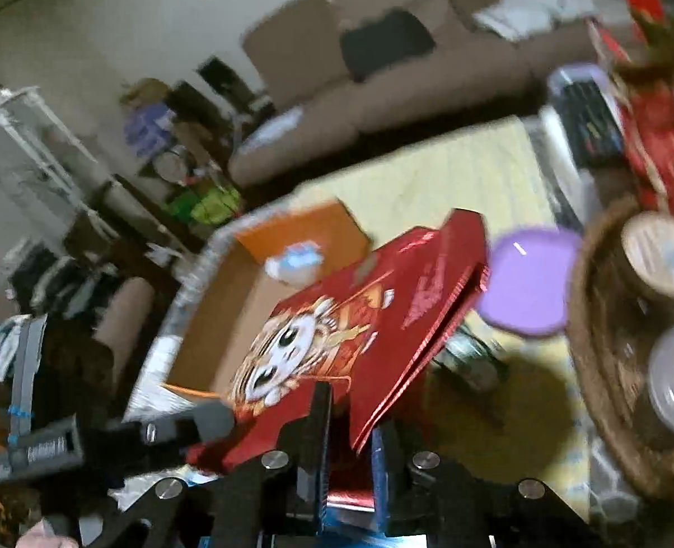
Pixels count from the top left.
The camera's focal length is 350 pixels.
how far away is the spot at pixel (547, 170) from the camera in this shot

In this image, the depth of the spot at pixel (547, 170) is roughly 41.5 cm.

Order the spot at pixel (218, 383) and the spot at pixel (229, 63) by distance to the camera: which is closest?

Of the spot at pixel (229, 63) and the spot at pixel (218, 383), the one nearer the lens is the spot at pixel (218, 383).

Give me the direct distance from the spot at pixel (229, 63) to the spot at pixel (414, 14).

Going straight from the spot at pixel (229, 63) to the spot at pixel (414, 14) covers 115.6 cm.

